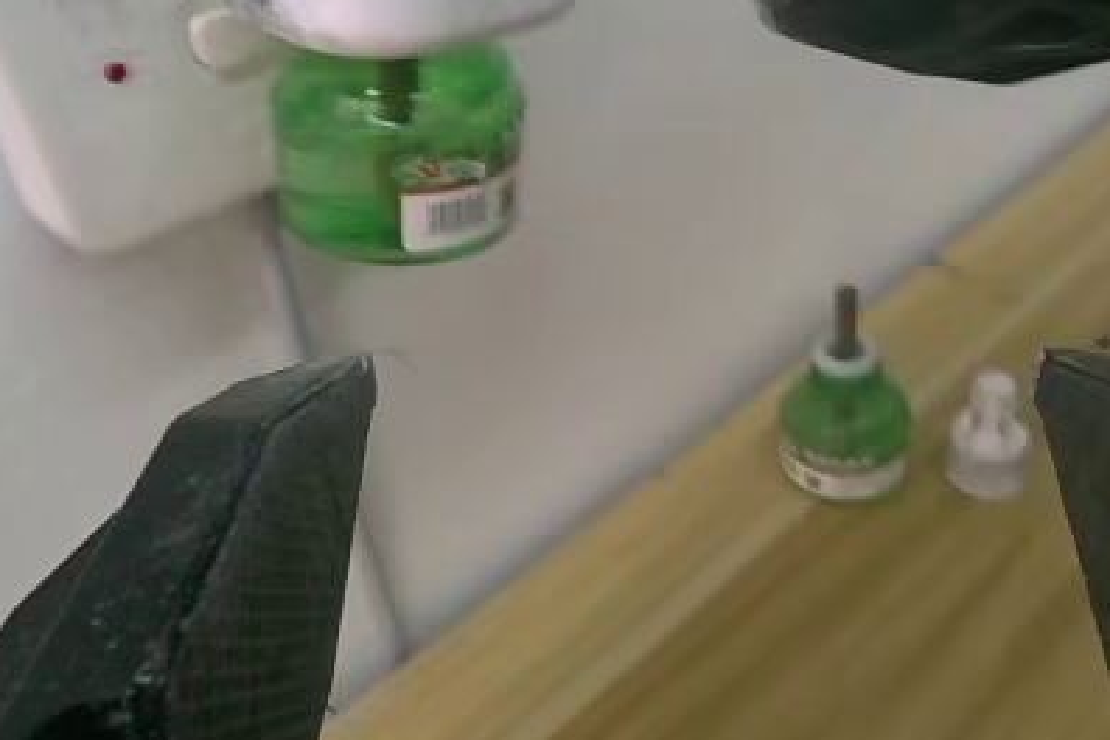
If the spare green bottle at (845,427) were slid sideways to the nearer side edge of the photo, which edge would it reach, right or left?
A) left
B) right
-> B
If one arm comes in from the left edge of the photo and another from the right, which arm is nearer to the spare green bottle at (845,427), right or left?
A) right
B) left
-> A
